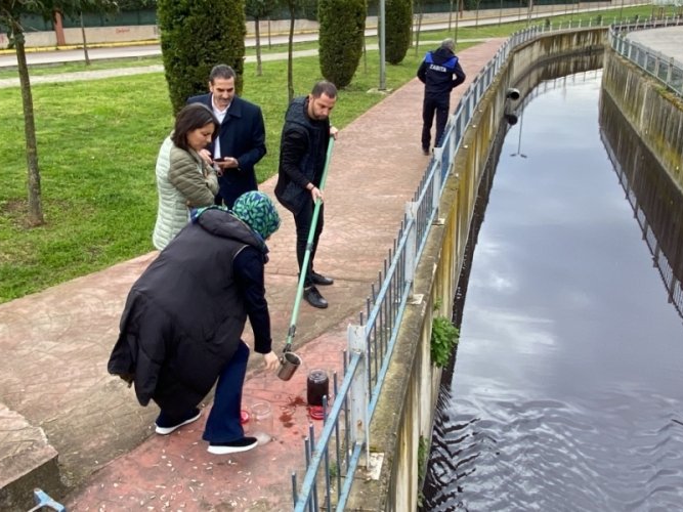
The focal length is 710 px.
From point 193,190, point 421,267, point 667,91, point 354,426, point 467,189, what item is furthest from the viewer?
point 667,91

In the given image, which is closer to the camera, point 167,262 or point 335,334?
point 167,262

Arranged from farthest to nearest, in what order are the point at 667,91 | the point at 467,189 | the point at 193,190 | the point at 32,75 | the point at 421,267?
the point at 32,75
the point at 667,91
the point at 467,189
the point at 421,267
the point at 193,190

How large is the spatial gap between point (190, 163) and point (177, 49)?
692cm

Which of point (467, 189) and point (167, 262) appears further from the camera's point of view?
point (467, 189)

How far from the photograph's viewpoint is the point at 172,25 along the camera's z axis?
10469 millimetres

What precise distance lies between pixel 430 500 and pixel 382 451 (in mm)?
2255

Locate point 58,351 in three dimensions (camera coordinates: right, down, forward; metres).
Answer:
(-1.88, 0.64, 4.69)

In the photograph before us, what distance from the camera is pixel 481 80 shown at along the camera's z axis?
39.5 feet

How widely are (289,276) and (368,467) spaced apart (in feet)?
9.53

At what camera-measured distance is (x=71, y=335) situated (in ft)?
16.1

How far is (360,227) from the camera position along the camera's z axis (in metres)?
7.19

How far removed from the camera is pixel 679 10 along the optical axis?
168ft

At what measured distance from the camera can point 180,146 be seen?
4.14 meters

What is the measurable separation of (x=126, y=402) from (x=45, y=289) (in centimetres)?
207

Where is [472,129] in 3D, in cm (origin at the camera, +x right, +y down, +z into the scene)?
(189, -183, 1020)

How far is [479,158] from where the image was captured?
38.0 feet

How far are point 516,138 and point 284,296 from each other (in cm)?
1377

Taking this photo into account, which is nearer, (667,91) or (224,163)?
(224,163)

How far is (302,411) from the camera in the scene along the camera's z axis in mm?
3992

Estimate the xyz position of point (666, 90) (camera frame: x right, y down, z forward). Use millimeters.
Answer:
(6763, -3446, 14760)

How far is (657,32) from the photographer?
1453 inches

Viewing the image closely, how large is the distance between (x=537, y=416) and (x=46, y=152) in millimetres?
7592
